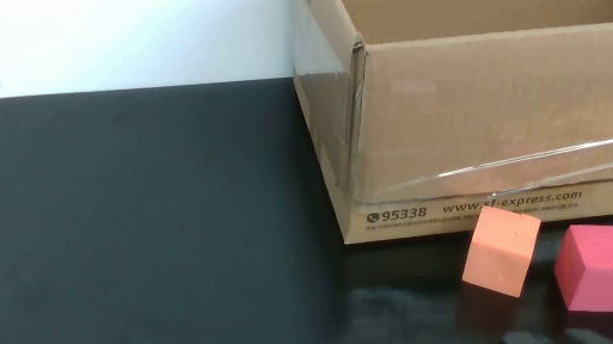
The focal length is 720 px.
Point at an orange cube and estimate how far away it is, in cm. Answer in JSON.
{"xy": [501, 252], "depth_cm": 42.7}
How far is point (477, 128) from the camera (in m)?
0.41
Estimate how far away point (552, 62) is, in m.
0.39
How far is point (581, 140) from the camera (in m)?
0.44
